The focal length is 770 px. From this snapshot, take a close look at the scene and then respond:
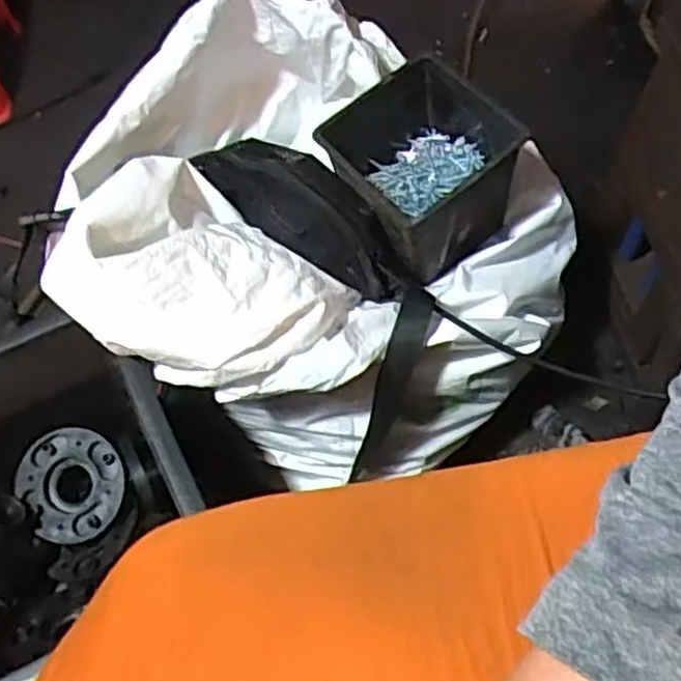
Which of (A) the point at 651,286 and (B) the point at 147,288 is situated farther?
(A) the point at 651,286

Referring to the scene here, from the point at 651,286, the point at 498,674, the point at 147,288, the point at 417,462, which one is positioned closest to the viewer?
the point at 498,674

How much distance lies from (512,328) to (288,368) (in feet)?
0.647

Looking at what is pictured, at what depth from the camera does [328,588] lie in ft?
1.159

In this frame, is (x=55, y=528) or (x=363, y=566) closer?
(x=363, y=566)

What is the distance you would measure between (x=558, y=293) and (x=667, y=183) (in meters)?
0.163

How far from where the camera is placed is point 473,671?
0.343m

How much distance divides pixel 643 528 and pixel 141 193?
0.433 metres

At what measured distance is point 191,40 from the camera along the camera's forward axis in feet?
2.088

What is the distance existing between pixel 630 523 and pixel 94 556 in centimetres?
49.9

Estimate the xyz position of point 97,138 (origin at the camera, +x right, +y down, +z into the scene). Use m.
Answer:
(-0.193, -0.161, 0.622)

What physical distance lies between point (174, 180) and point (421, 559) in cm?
38.7

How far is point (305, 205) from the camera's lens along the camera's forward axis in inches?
23.85

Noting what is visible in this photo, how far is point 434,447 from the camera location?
2.302 ft

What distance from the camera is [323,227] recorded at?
608 mm

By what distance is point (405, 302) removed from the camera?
0.631m

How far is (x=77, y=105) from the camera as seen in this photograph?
116.2 cm

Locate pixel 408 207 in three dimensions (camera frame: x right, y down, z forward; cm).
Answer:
(5.7, -11.1, 64.1)

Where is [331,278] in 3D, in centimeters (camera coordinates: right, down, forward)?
(-0.7, -4.9, 61.3)

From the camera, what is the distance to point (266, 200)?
61.2cm

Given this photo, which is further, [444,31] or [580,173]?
[444,31]

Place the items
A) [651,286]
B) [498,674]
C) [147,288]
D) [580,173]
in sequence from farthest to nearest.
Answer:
1. [580,173]
2. [651,286]
3. [147,288]
4. [498,674]

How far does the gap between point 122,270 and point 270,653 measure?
28.6 centimetres
